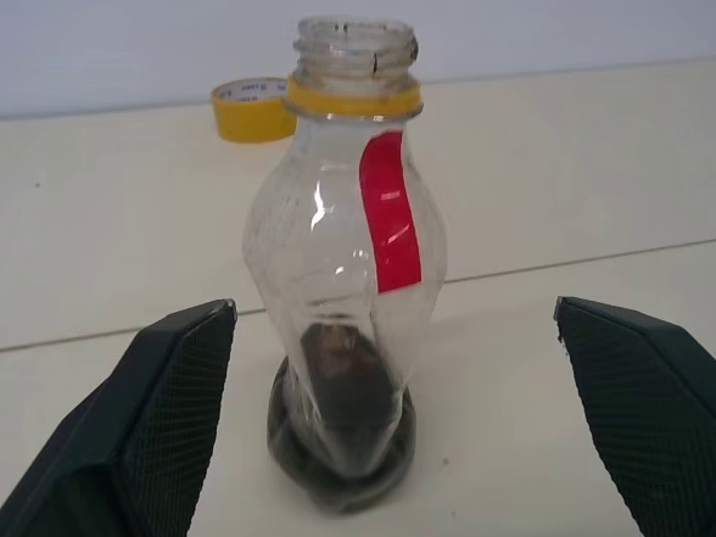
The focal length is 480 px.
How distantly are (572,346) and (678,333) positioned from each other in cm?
2.3

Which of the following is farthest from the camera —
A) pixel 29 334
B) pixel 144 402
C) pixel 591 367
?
pixel 29 334

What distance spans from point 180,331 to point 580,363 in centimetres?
7.5

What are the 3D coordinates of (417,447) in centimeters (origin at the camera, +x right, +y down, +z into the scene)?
(2.3, 6.9, 18.4)

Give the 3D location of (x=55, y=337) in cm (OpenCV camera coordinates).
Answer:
(-15.3, 3.5, 24.1)

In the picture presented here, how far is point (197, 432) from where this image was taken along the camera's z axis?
7.9cm

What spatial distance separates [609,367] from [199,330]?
7.1 cm

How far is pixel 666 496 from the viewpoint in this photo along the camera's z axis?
69 mm

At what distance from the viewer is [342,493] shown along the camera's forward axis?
6.28 inches

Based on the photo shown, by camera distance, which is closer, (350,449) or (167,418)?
(167,418)

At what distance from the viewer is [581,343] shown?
3.68 inches

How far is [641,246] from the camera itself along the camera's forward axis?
300 millimetres

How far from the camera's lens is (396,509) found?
16.6cm

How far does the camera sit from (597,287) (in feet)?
0.88

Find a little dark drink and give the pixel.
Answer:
(341,382)

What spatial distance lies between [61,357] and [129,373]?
0.20 m

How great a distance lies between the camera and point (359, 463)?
153 mm
